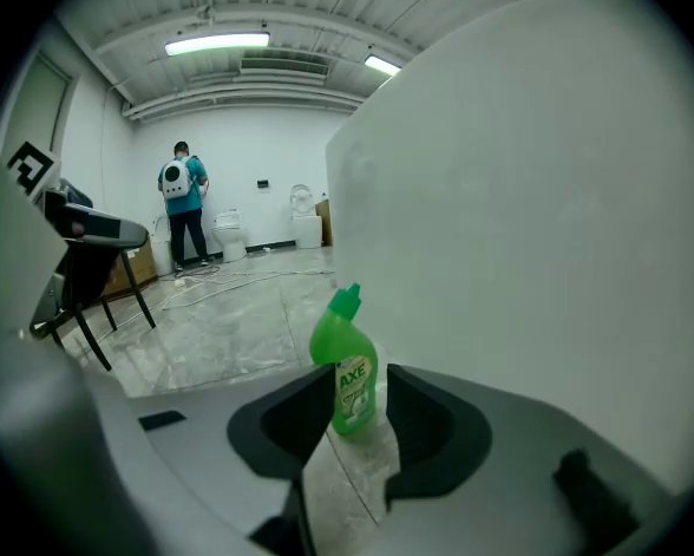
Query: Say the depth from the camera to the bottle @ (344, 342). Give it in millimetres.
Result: 175
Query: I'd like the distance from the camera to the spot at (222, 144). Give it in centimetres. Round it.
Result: 216
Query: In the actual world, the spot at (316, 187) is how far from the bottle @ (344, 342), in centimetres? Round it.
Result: 332
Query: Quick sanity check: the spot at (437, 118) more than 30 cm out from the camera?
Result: nope
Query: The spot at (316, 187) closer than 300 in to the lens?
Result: yep
